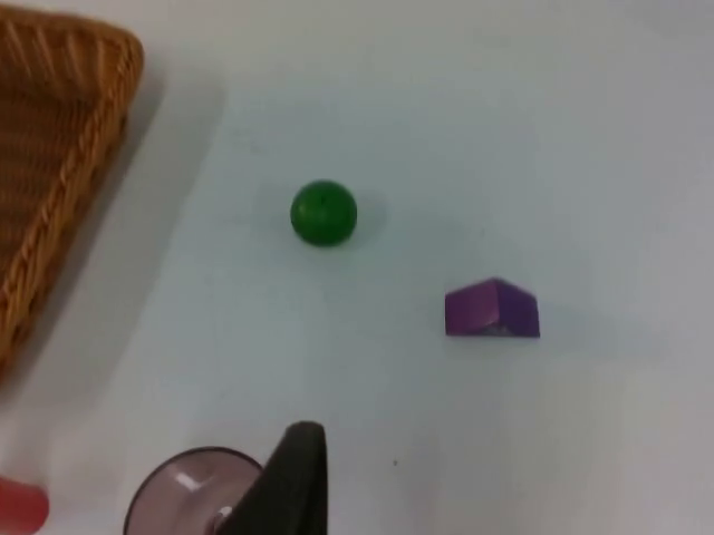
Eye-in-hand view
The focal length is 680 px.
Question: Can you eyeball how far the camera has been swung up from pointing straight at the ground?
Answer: 28 degrees

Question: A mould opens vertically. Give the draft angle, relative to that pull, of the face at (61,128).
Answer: 88 degrees

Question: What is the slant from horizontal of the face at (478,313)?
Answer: 53 degrees

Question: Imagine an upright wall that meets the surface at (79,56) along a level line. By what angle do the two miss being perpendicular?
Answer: 73 degrees

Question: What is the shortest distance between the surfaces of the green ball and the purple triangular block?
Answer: 0.07 metres

